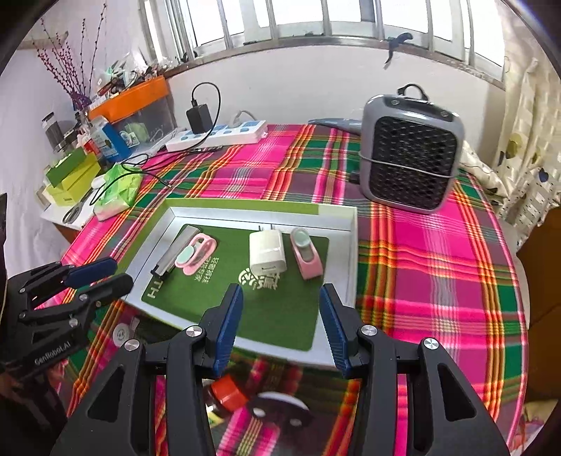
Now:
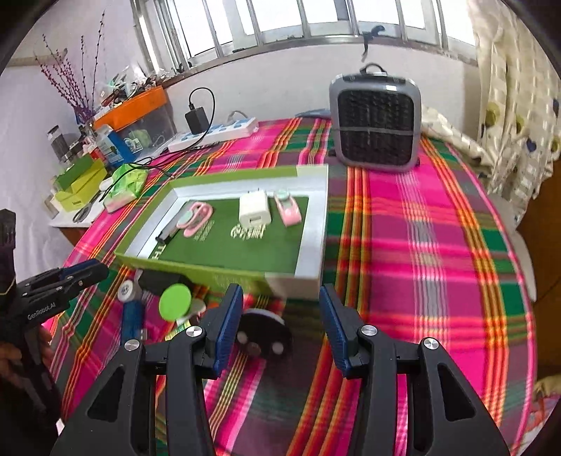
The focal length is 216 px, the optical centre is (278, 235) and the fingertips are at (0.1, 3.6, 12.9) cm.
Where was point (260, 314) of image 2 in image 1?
[279, 399]
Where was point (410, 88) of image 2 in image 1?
[456, 125]
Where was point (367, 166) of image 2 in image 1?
[394, 204]
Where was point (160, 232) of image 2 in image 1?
[156, 265]
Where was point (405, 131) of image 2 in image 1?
[443, 173]
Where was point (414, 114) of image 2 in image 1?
[455, 155]
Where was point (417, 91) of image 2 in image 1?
[461, 129]
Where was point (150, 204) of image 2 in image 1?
[145, 225]
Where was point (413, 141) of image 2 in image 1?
[449, 183]
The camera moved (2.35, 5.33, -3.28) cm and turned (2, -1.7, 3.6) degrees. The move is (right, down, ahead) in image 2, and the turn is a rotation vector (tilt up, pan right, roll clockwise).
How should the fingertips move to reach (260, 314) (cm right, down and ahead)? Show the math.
Match in image 1: (279, 399)
Lens distortion: too large to triangulate
Depth by eye ≈ 13.3 cm
Right of the camera ≈ -1.2 cm
Down from the camera ≈ 5.1 cm
Offset = (right, down, depth) - fingertips = (-1.2, 5.1, 13.3) - (0.1, 3.6, 12.9) = (-1.3, 1.5, 0.4) cm
Between the fingers? maybe
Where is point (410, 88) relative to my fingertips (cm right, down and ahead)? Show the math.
Match in image 1: (456, 125)
Lens distortion: too large to triangulate
Depth by eye ≈ 16.7 cm
Right of the camera ≈ 14.8 cm
Down from the camera ≈ -16.6 cm
Offset = (right, down, depth) - fingertips = (14.8, -16.6, 16.7) - (0.1, 3.6, 12.9) = (14.7, -20.2, 3.8) cm
Between the fingers? no
